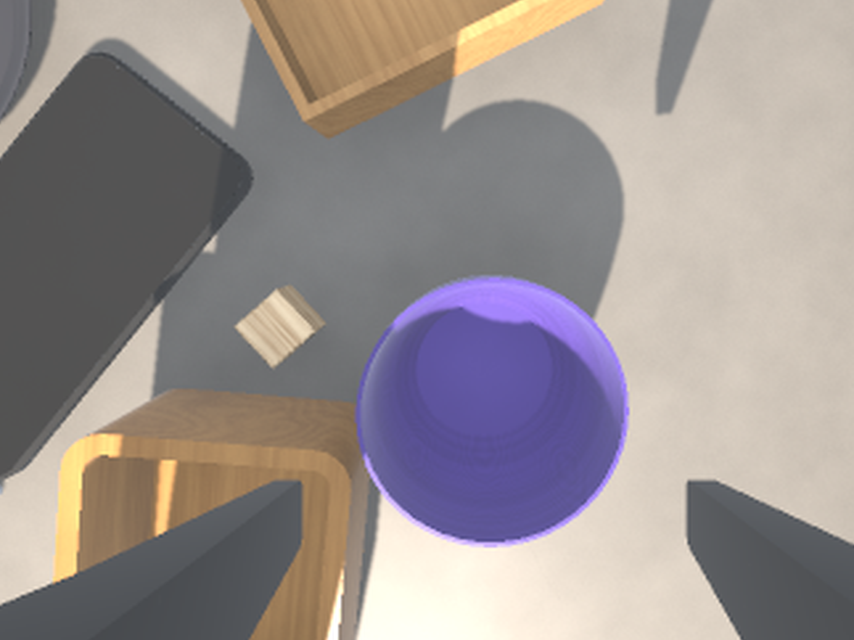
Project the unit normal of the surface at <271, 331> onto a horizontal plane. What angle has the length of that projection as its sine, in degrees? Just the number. 0
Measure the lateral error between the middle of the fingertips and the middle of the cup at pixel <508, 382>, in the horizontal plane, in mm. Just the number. 9
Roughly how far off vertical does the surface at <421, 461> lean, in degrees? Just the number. 14
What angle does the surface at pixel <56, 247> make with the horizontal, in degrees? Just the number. 0
